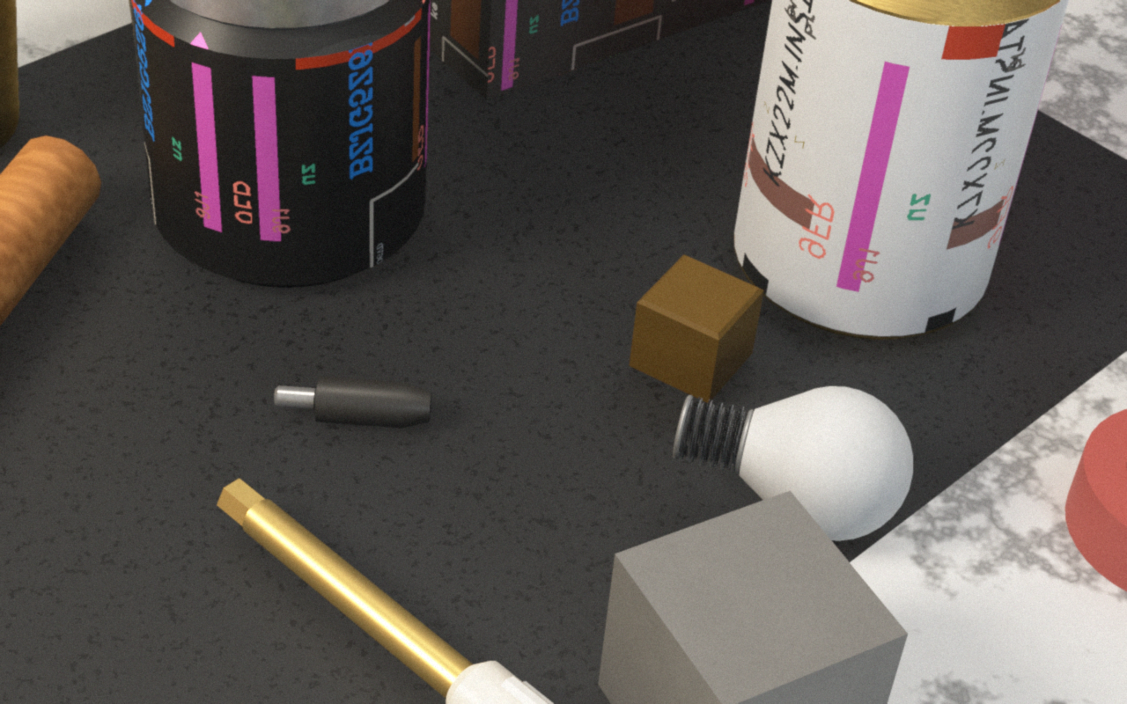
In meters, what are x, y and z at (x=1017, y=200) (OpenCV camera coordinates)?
(0.139, -0.047, 0.582)

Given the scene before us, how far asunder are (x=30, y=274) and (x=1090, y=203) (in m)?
0.315

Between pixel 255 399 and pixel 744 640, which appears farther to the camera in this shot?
pixel 255 399

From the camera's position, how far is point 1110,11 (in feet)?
2.195

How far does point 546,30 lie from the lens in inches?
23.57

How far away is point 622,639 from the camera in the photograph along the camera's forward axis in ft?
1.356

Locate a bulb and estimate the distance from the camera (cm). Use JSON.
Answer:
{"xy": [810, 454], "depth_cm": 44.9}

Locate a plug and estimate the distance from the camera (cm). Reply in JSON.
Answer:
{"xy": [360, 402], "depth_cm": 48.3}

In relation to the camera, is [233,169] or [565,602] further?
[233,169]

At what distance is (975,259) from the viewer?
1.693ft

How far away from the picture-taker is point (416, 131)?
0.517 metres

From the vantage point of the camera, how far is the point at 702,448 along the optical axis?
0.464 meters

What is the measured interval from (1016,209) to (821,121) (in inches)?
4.65

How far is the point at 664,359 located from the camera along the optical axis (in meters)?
0.504

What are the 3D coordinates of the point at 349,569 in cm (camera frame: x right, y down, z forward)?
(-4.9, 5.0, 43.7)

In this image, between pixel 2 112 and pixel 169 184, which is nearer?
pixel 169 184

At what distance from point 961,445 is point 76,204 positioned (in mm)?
249

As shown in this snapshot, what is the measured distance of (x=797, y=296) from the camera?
1.717 feet

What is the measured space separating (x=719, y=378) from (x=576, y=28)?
155 millimetres
